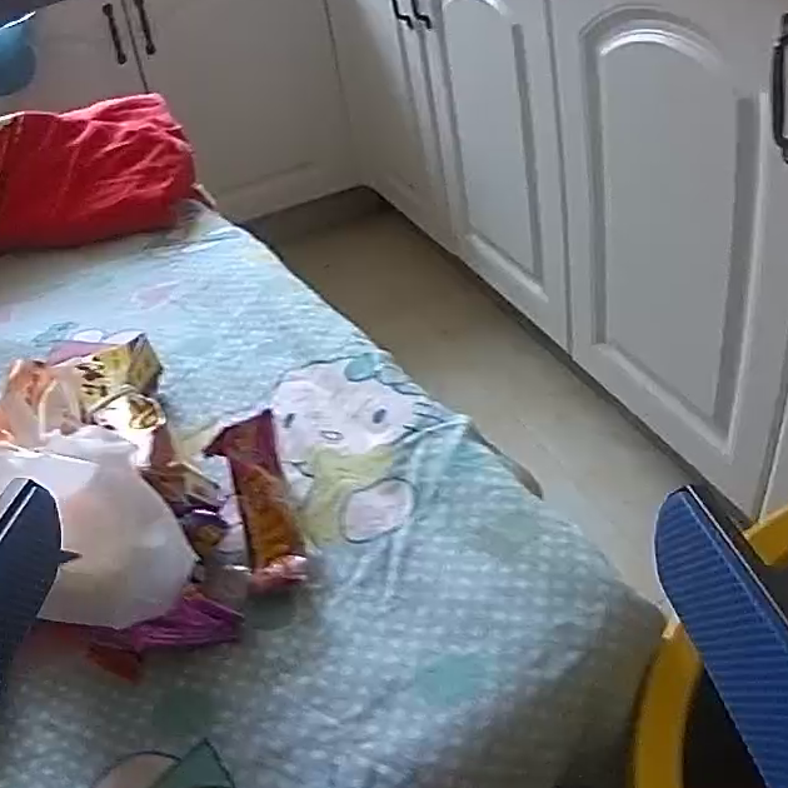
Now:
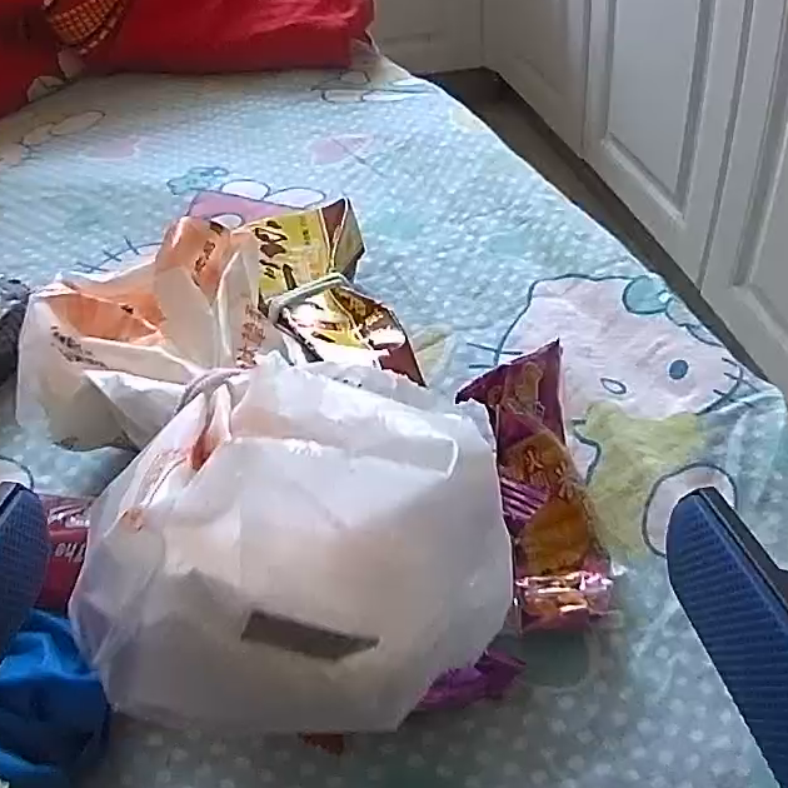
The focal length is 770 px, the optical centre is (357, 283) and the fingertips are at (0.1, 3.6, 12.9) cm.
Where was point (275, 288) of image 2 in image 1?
[92, 401]
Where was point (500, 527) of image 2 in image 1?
[154, 502]
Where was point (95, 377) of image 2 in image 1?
out of view
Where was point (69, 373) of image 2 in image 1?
out of view
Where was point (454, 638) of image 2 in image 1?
[140, 570]
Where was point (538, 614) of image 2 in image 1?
[256, 583]
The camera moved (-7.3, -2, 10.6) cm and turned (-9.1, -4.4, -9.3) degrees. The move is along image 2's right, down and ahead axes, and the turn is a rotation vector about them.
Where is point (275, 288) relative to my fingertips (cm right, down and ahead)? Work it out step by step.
Same point in image 1: (92, 401)
Lens distortion: too large to triangulate
Depth by eye ≈ 24.8 cm
Right of the camera = (x - centre x) × depth / focal length = (275 - 357) × 24.8 / 770 = -2.6 cm
Down from the camera = (y - centre y) × depth / focal length = (288 - 283) × 24.8 / 770 = 0.2 cm
Offset = (right, down, depth) - fingertips = (-2.6, 0.2, 24.8) - (0.1, 3.6, 12.9) = (-2.7, -3.4, 11.9) cm
Between the fingers? no
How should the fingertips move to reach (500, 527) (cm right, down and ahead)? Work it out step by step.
Same point in image 1: (154, 502)
Lens distortion: too large to triangulate
Depth by eye ≈ 12.0 cm
Right of the camera ≈ 2.3 cm
Down from the camera ≈ 4.0 cm
Offset = (right, down, depth) - fingertips = (2.3, 4.0, 12.0) - (0.1, 3.6, 12.9) = (2.2, 0.4, -0.9) cm
Between the fingers? maybe
